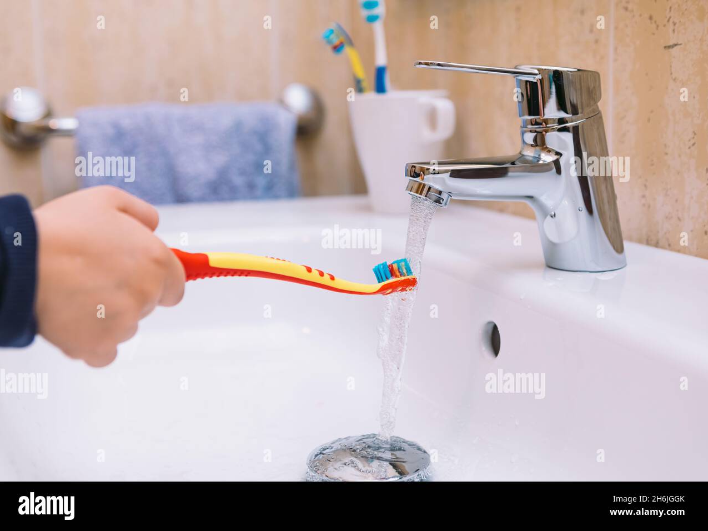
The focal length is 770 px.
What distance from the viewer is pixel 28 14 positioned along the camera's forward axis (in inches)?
42.3

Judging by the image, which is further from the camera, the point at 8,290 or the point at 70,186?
the point at 70,186

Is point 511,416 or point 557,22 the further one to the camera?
point 557,22

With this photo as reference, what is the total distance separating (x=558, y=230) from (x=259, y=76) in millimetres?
719

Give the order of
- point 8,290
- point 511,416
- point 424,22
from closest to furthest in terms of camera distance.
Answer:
point 8,290 < point 511,416 < point 424,22

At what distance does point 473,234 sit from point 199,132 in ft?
1.56

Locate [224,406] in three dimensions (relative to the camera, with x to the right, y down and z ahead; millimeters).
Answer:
(-104, 113, 612)

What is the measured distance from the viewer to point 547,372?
502 mm

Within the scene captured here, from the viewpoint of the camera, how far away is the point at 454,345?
61 cm

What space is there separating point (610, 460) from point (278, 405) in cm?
27

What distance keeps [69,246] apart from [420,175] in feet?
0.86

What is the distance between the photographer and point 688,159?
579 millimetres

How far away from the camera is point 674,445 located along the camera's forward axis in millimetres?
381

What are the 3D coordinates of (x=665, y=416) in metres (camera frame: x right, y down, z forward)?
(0.16, 0.08, 0.39)

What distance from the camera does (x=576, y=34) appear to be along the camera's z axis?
69 centimetres

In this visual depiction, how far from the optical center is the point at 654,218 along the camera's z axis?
629 millimetres

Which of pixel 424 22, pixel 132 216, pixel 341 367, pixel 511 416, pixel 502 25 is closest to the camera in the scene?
pixel 132 216

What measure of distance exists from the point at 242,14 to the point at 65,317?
0.91 m

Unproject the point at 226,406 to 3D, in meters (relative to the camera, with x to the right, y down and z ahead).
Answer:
(-0.10, 0.11, 0.61)

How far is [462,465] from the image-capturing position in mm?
498

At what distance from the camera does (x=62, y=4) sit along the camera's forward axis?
3.56 ft

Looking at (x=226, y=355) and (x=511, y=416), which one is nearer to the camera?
(x=511, y=416)

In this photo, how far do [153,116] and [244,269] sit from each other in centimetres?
72
